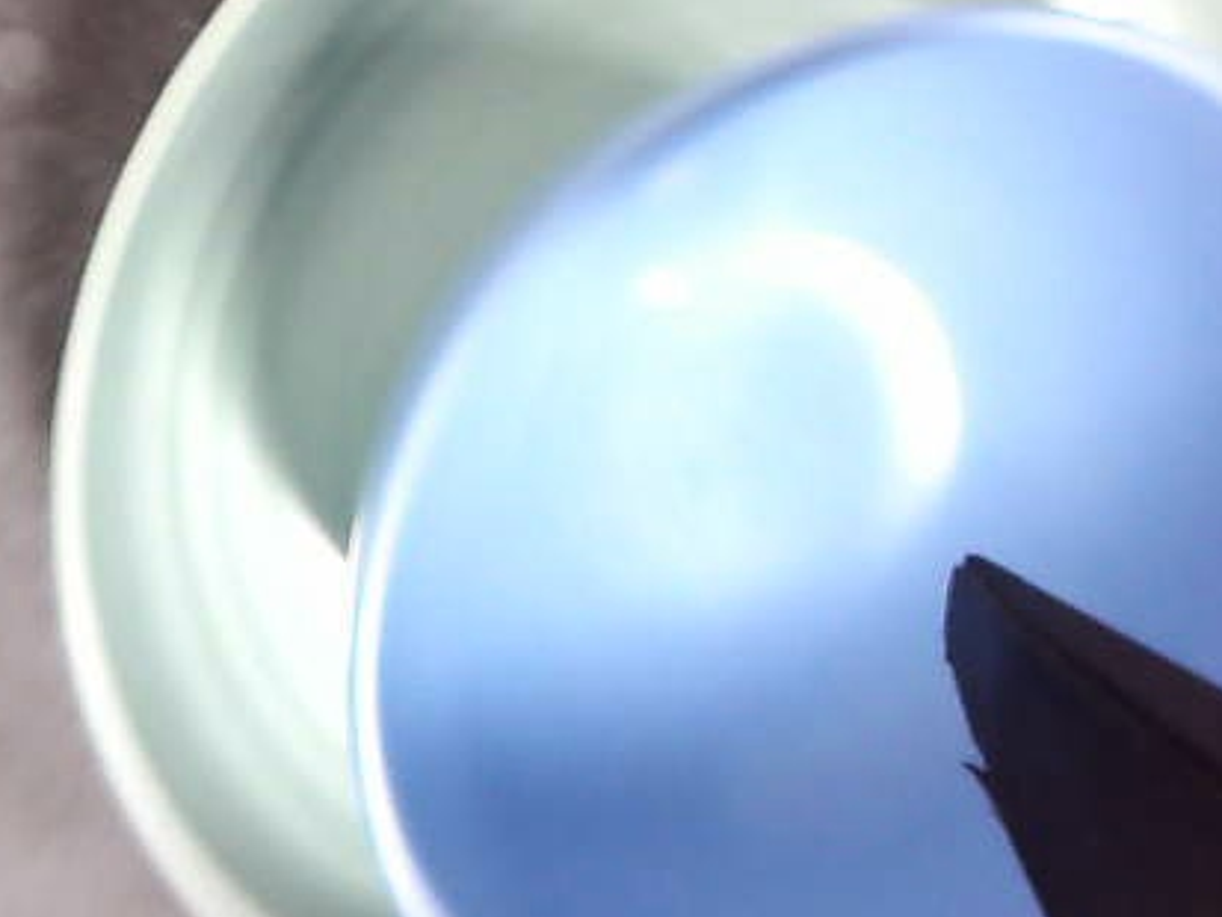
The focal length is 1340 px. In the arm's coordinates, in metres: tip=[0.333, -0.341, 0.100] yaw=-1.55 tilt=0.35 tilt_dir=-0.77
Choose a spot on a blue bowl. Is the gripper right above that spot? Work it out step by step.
Blue bowl: at (1004, 285)
Where the gripper would land: (398, 509)
Offset right in the picture ≈ 0.094 m
Offset up in the picture ≈ 0.020 m
Picture right, in the arm's axes = (cos(yaw), sin(yaw)) = (cos(-1.55), sin(-1.55)) = (0.021, -1.000)
Picture up, in the arm's axes = (-sin(yaw), cos(yaw)) = (1.000, 0.021)
Move = offset right × picture right + offset up × picture up = 0.094 × (0.021, -1.000) + 0.020 × (1.000, 0.021) = (0.022, -0.094) m
New position = tip + move = (0.333, -0.341) + (0.022, -0.094) = (0.355, -0.435) m
Length of the move = √(0.022² + (-0.094)²) = 0.097 m
Lined up (within 0.02 m)? 0.097 ≥ 0.02, so no
